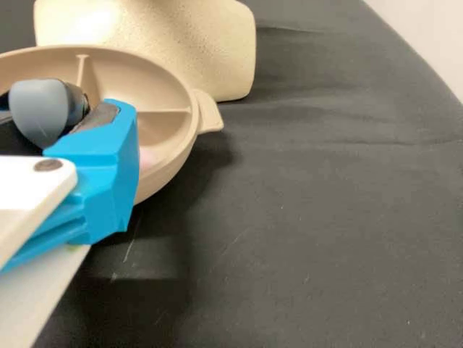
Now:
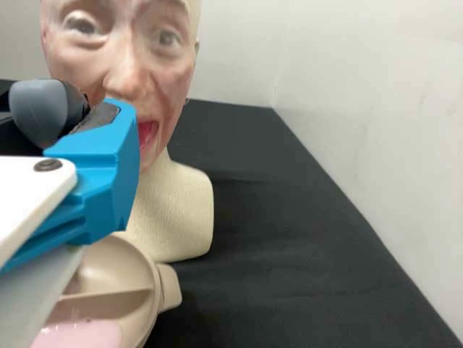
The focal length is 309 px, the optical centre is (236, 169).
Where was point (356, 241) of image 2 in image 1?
[424, 94]
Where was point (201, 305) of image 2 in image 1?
[242, 144]
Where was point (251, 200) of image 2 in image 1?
[298, 48]
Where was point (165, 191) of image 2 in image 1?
[197, 13]
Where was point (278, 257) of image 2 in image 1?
[330, 105]
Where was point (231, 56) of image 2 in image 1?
out of view
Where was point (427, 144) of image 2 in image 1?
out of view
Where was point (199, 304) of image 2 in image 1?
[240, 142]
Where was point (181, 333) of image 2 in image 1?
[222, 166]
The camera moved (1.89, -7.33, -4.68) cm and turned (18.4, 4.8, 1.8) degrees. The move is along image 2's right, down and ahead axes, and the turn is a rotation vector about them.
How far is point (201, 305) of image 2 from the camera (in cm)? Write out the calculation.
In image 1: (242, 144)
Lens distortion: small
Corrected for the turn = (242, 144) rotated by (-18.4, -4.8, -1.8) degrees = (216, 245)
Shift in y = 245 − 305 = -60 px
Pixels from centre = 245 − 169 = 76 px
Depth = (focal length × move down − pixels from centre × move ahead) / shift = (309 × (-7.33) − 76 × (-4.68)) / (-60) = (-2264.97 − (-355.68)) / (-60) = -1909.29 / (-60) = 31.8 cm
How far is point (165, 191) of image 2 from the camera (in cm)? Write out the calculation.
In image 1: (197, 13)
Lens distortion: small
Corrected for the turn = (197, 13) rotated by (-18.4, -4.8, -1.8) degrees = (172, 124)
Shift in y = 124 − 191 = -67 px
Pixels from centre = 124 − 169 = -45 px
Depth = (focal length × move down − pixels from centre × move ahead) / shift = (309 × (-7.33) − (-45) × (-4.68)) / (-67) = (-2264.97 − 210.6) / (-67) = -2475.57 / (-67) = 36.9 cm
